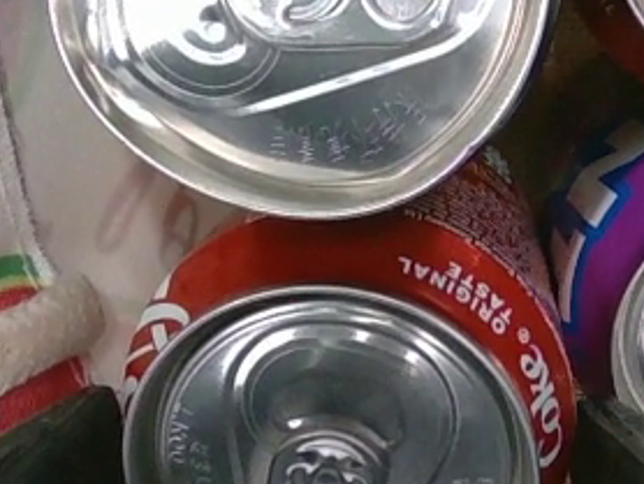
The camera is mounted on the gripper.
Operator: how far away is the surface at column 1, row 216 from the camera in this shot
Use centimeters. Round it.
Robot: Roughly 13 centimeters.
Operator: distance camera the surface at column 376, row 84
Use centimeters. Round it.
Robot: Roughly 10 centimeters.
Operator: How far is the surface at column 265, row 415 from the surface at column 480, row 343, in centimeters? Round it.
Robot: Roughly 3 centimeters.
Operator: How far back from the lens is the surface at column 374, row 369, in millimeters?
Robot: Roughly 112 millimeters.
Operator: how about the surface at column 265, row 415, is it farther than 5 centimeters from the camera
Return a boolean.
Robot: True
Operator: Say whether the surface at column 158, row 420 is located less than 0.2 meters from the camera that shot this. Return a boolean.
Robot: True
